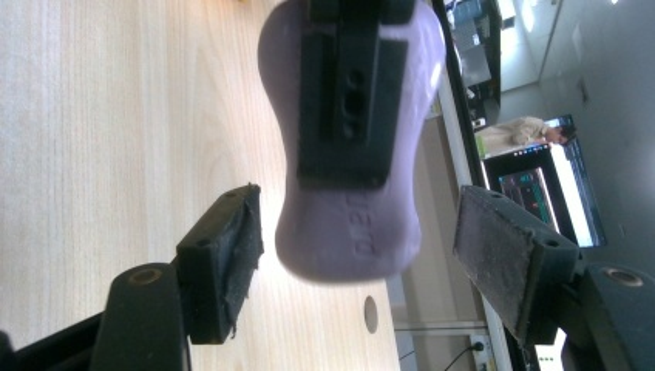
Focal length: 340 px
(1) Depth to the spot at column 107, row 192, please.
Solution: roughly 184 mm
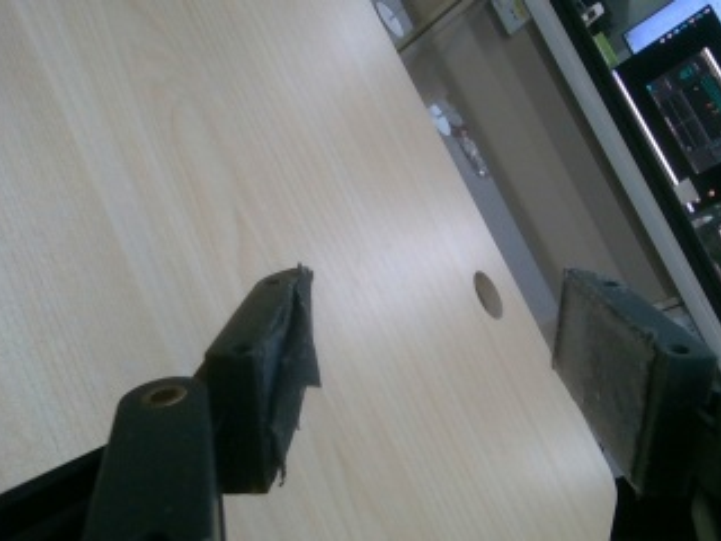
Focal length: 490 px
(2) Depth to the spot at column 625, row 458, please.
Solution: roughly 77 mm
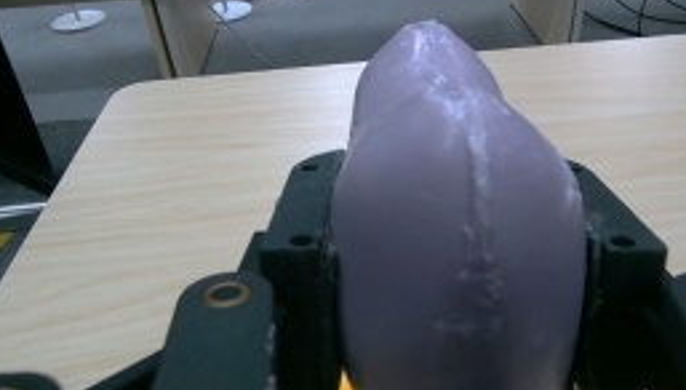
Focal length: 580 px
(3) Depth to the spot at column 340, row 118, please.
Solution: roughly 422 mm
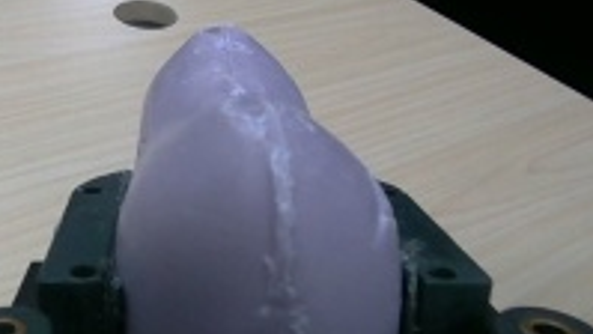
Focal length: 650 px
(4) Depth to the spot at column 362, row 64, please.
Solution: roughly 513 mm
